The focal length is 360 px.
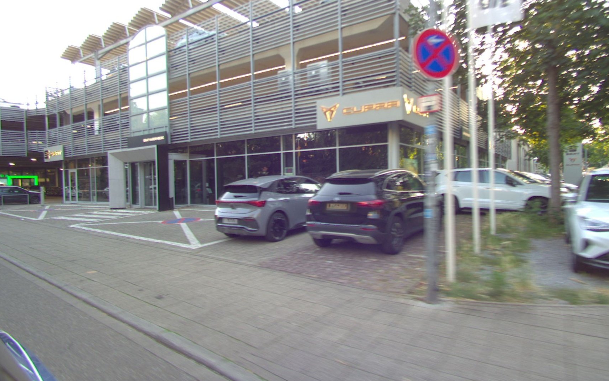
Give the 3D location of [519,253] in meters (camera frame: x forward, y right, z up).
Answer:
(6.36, 3.88, -1.09)

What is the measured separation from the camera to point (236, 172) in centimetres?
3844

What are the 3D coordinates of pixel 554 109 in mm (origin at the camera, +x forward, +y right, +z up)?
(10781, 7711, 2417)

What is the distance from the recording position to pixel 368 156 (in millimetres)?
29731

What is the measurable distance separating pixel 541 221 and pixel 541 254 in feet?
10.7

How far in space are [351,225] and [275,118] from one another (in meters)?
8.67

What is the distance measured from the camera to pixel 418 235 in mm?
8110

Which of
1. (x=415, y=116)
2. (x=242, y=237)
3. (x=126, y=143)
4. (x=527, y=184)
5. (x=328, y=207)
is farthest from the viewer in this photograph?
(x=126, y=143)

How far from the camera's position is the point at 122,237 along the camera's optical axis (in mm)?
10923

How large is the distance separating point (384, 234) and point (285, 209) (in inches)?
121

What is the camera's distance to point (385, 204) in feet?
20.9

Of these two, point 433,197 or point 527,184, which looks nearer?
point 433,197

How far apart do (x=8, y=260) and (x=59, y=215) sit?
517 inches

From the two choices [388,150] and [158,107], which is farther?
[158,107]

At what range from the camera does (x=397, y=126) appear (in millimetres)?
12244

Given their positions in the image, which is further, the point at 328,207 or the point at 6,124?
the point at 6,124

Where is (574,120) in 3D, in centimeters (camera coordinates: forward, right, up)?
(1164, 901, 225)

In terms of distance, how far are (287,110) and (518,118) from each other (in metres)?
8.09

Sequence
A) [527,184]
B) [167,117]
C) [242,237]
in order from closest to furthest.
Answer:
[242,237] → [527,184] → [167,117]

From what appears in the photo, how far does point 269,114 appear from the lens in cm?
1434

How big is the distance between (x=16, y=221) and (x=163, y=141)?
826 centimetres

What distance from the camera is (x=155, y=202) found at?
20.7 meters

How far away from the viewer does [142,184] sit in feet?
63.9
